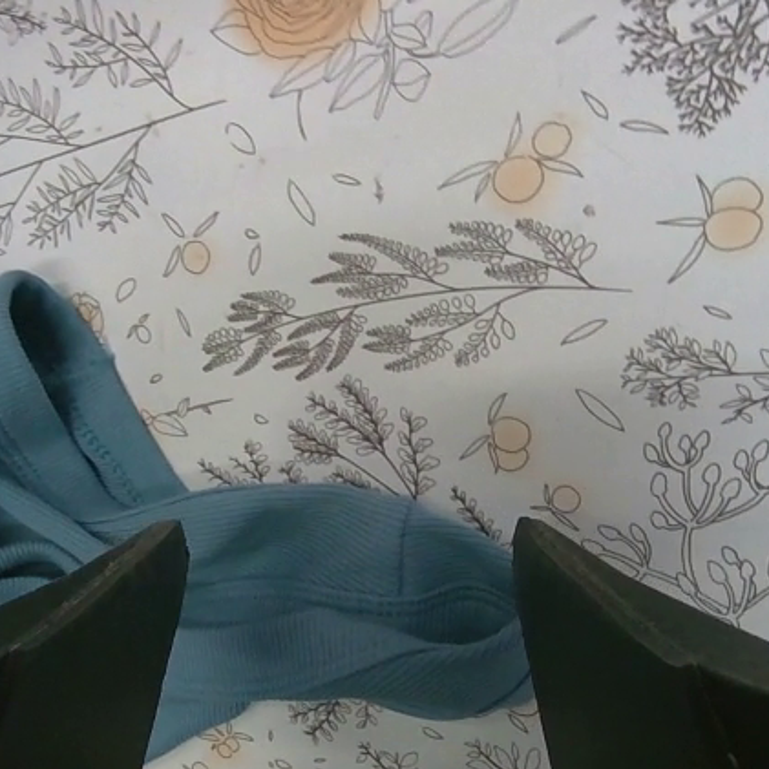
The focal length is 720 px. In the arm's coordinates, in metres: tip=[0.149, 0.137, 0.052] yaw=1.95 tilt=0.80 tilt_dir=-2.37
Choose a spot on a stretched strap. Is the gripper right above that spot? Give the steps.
Stretched strap: at (318, 603)
Going straight down, the gripper lands at: (391, 510)
Offset right in the image ≈ -0.016 m
Offset up in the image ≈ -0.024 m
Image right, in the arm's axes = (cos(yaw), sin(yaw)) = (cos(1.95), sin(1.95)) = (-0.370, 0.929)
Image up, in the arm's axes = (-sin(yaw), cos(yaw)) = (-0.929, -0.370)
Move = offset right × image right + offset up × image up = -0.016 × (-0.370, 0.929) + (-0.024) × (-0.929, -0.370) = (0.028, -0.006) m
New position = tip + move = (0.149, 0.137) + (0.028, -0.006) = (0.177, 0.131) m
Distance to move = √(0.028² + (-0.006)²) = 0.029 m
Lined up (within 0.02 m)? 0.029 ≥ 0.02, so no
